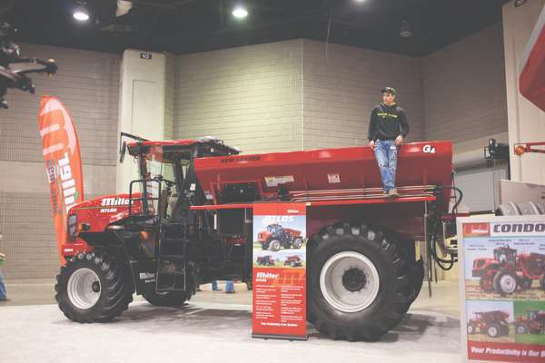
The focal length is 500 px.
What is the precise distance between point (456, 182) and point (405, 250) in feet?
33.5

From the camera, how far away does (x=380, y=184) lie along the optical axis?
267 inches

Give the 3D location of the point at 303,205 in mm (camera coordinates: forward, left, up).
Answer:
(6516, -408, -313)

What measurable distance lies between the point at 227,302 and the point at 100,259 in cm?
350

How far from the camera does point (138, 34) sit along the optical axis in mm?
15836

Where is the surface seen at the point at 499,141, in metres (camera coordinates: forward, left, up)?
(14.80, -6.71, 1.20)

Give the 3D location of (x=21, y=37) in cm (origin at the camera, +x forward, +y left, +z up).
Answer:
(1600, 803, 460)

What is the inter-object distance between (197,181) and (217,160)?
2.82 feet

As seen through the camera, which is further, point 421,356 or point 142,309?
point 142,309

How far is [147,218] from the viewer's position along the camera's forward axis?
8289mm

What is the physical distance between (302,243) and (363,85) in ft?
36.7

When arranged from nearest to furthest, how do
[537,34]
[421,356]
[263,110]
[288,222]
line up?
[537,34]
[421,356]
[288,222]
[263,110]

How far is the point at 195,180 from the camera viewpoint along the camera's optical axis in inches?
316

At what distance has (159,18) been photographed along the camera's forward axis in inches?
607

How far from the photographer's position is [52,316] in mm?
8719

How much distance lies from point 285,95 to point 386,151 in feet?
32.0

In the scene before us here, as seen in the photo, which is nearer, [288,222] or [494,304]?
[494,304]

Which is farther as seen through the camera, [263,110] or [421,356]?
[263,110]

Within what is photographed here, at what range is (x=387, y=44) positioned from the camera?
53.8 feet

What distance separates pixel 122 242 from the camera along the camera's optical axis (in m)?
8.18

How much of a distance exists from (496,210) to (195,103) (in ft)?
41.5

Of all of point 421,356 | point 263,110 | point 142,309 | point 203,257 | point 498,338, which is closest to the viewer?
point 498,338

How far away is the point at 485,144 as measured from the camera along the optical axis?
49.7 feet
